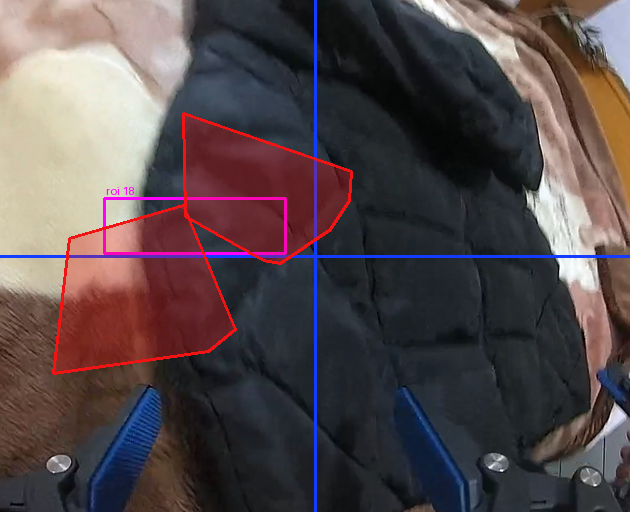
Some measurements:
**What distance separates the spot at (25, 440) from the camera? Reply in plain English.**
The range from the camera to the spot at (25, 440) is 10.2cm.

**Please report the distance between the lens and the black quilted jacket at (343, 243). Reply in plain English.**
The z-distance from the camera to the black quilted jacket at (343, 243) is 20.6cm.

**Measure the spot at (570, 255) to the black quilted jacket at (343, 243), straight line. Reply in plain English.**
The spot at (570, 255) and the black quilted jacket at (343, 243) are 64.8cm apart.

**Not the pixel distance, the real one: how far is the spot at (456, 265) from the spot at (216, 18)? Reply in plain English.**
Measured in 3D, the distance from the spot at (456, 265) to the spot at (216, 18) is 28.0cm.

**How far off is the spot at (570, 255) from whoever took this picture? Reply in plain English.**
The spot at (570, 255) sits 60.9cm from the camera.

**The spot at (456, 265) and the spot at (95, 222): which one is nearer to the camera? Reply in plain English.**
Looking at the spot at (456, 265) and the spot at (95, 222), what sits nearer the lens is the spot at (95, 222).

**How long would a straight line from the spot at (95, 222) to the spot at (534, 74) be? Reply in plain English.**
From the spot at (95, 222) to the spot at (534, 74) it is 115.0cm.

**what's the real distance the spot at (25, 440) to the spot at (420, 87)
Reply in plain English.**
distance from the spot at (25, 440) to the spot at (420, 87) is roughly 35.9cm

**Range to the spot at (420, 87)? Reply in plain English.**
The spot at (420, 87) appears at a camera distance of 28.3cm.

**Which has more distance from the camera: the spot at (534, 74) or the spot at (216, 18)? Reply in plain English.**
When the spot at (216, 18) and the spot at (534, 74) are compared by camera distance, the farther is the spot at (534, 74).

